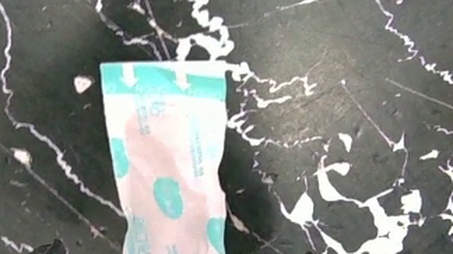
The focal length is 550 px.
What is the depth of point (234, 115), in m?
0.152
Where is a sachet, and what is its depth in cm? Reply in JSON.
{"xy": [168, 218], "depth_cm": 15.5}
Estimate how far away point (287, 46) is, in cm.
14.5
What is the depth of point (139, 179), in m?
0.151
